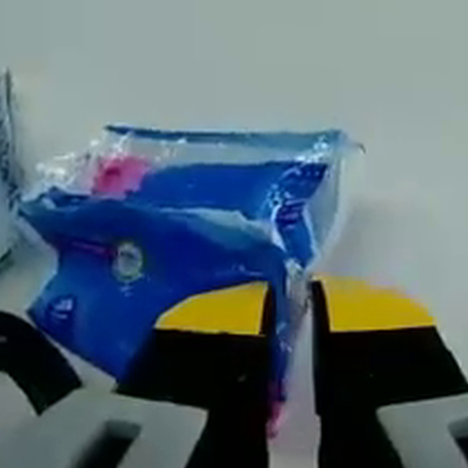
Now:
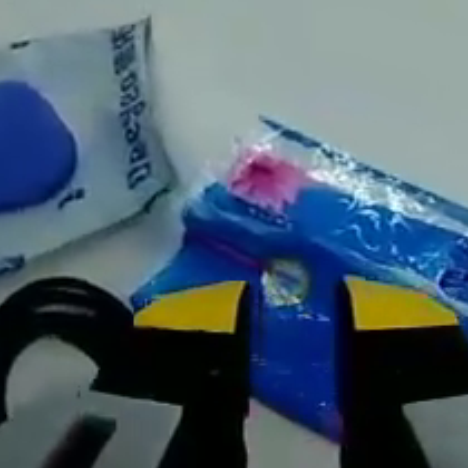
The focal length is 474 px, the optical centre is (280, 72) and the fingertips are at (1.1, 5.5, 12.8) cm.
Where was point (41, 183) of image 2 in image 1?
out of view
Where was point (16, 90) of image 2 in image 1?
out of view
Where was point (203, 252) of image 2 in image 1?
[71, 258]
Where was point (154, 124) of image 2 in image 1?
[17, 159]
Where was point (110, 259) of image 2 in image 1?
[14, 286]
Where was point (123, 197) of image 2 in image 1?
[9, 227]
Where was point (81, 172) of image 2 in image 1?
out of view
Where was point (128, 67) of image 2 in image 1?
out of view
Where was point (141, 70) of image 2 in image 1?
[5, 116]
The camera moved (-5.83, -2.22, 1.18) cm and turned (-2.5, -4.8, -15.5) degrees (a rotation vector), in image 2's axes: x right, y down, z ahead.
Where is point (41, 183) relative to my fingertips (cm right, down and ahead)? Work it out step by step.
Same point in image 1: out of view, so can't triangulate
Depth ≈ 19.5 cm
Right of the camera ≈ -11.1 cm
Down from the camera ≈ 5.2 cm
Offset = (right, down, depth) − fingertips = (-11.1, 5.2, 19.5) − (1.1, 5.5, 12.8) = (-12.2, -0.3, 6.7) cm
Between the fingers? no
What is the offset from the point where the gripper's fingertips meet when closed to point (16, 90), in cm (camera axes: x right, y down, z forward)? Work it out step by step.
Same point in image 1: out of view, so can't triangulate
Depth ≈ 22.3 cm
Right of the camera ≈ -14.0 cm
Down from the camera ≈ 0.9 cm
Offset = (right, down, depth) − fingertips = (-14.0, 0.9, 22.3) − (1.1, 5.5, 12.8) = (-15.1, -4.6, 9.5) cm
Between the fingers? no
